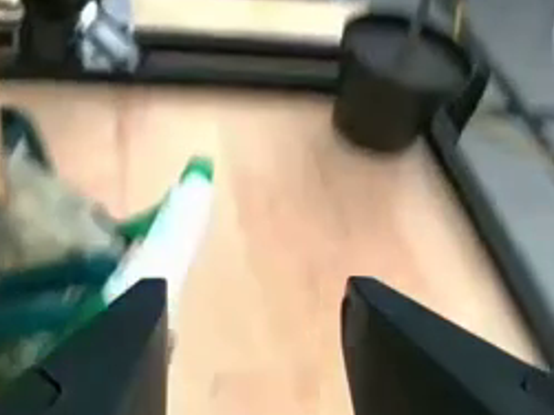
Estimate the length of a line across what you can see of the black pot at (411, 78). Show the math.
Actual size ≈ 10.3 cm
Edge pixels: (403, 149), (415, 35)
Size in pixels = √((415 - 403)² + (149 - 35)²) = 115 px
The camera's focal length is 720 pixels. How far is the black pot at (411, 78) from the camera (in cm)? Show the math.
Distance from the camera = focal length × actual size / size in pixels = 720 × 10.3 / 115 = 64.5 cm
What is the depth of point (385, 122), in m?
0.635
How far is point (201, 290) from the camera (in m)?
0.529
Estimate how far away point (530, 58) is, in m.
2.590
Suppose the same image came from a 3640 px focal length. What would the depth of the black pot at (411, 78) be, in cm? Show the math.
Distance from the camera = focal length × actual size / size in pixels = 3640 × 10.3 / 115 = 326.0 cm
